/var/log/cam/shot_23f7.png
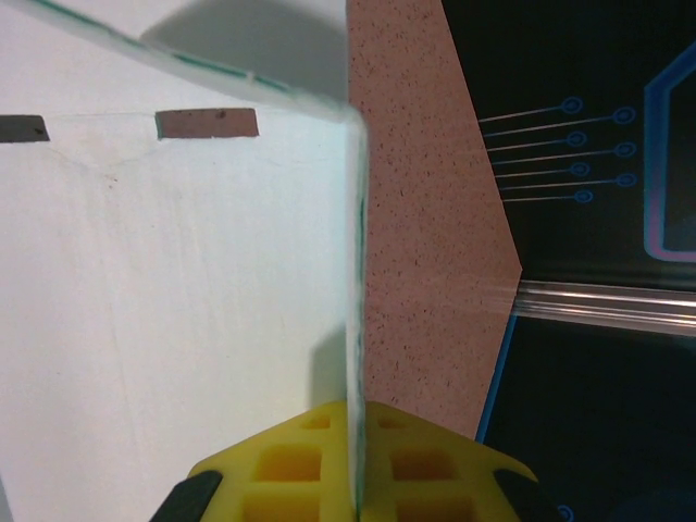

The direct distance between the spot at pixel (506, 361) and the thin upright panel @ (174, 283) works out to 558 mm.
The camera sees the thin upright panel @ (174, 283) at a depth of 93 mm.
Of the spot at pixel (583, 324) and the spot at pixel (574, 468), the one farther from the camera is the spot at pixel (583, 324).
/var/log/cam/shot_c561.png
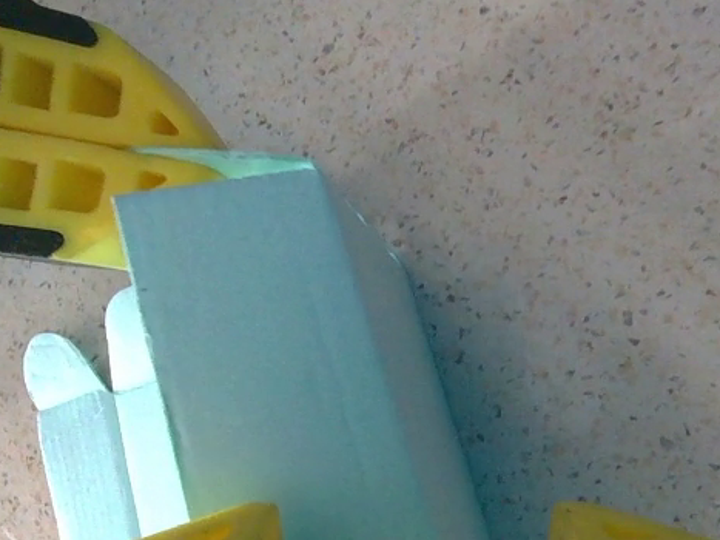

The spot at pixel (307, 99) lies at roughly 248 mm from the camera.
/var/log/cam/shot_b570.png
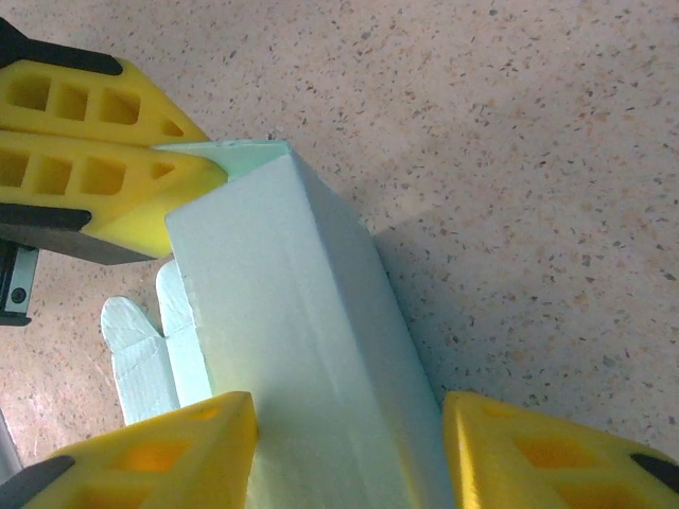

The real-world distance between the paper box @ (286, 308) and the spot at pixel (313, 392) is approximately 20 mm.
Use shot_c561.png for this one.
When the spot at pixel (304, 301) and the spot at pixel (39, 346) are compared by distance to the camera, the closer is the spot at pixel (304, 301).
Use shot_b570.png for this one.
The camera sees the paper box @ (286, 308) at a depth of 97 mm.
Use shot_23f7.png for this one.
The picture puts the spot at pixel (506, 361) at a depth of 575 mm.
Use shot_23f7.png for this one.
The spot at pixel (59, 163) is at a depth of 84 mm.
